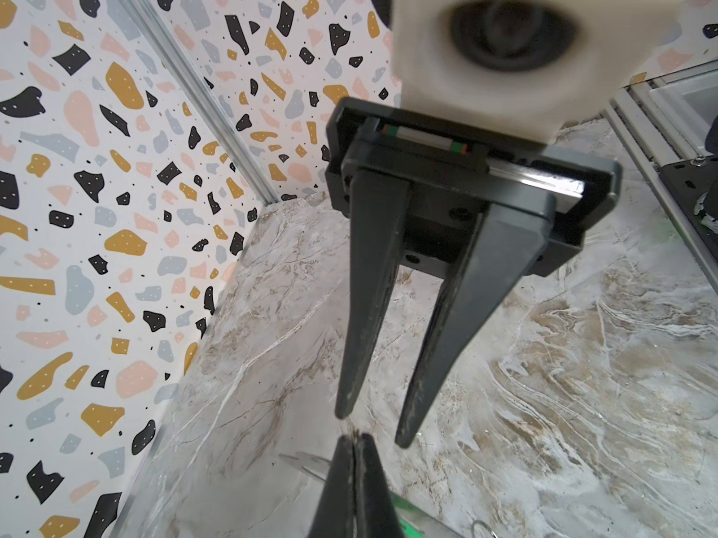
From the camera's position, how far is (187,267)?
58.7 cm

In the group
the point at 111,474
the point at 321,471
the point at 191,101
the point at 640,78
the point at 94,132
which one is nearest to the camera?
the point at 321,471

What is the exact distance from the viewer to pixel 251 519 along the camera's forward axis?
0.337 metres

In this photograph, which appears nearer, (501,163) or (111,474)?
(501,163)

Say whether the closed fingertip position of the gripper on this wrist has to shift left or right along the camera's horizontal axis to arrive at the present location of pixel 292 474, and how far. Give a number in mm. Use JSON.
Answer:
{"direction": "left", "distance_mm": 78}

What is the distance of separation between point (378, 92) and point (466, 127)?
57.7 cm

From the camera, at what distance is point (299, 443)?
0.373 metres

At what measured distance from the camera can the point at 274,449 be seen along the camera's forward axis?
379 millimetres

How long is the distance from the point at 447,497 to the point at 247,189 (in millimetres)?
730

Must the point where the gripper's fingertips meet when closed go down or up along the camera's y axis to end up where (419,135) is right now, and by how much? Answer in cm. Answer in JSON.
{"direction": "up", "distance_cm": 9.9}

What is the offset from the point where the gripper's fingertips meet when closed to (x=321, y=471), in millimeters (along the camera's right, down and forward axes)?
(-40, 167, 250)

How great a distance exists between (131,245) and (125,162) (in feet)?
0.435

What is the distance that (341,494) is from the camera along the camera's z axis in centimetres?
6.7

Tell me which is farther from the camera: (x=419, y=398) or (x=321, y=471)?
(x=321, y=471)

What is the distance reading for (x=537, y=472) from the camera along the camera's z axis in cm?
27.8

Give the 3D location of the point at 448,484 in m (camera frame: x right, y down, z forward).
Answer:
(0.090, 0.203, 0.295)

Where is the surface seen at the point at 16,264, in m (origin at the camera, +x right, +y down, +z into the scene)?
(-0.429, -0.005, 0.366)

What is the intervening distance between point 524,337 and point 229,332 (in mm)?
472

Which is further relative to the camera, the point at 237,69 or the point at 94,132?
the point at 237,69

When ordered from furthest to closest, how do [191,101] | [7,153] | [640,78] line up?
1. [191,101]
2. [640,78]
3. [7,153]

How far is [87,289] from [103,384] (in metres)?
0.134

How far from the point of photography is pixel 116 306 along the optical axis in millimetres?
462

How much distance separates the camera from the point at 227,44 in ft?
1.934

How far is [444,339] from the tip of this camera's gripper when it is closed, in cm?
4.6

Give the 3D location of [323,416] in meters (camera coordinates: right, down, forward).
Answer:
(-0.047, 0.181, 0.383)

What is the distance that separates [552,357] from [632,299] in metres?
0.111

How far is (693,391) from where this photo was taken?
0.277m
